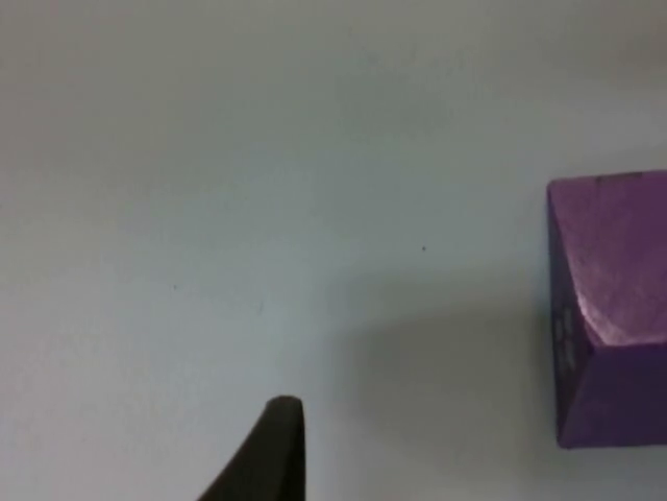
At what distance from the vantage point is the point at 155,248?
0.512 feet

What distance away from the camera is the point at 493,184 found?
145 mm

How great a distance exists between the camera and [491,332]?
149mm

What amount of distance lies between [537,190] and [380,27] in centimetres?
5.2

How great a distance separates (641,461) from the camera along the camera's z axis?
5.84 inches

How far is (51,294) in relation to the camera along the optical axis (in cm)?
16.0

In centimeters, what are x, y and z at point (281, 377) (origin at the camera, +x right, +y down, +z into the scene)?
(-1.2, 2.6, 15.4)

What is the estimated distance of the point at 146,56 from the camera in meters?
0.15

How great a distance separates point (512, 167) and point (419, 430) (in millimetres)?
65

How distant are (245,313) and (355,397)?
3.3 cm

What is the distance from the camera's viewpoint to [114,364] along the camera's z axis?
158 millimetres

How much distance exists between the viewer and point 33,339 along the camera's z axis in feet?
0.53

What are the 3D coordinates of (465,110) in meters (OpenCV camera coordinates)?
(0.030, -0.036, 0.145)

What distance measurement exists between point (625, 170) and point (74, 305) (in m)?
0.13

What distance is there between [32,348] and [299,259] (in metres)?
0.07

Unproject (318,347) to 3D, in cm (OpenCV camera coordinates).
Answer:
(-0.3, 1.9, 15.2)

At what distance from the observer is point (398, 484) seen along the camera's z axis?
154mm

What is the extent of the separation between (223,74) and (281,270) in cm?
4.9
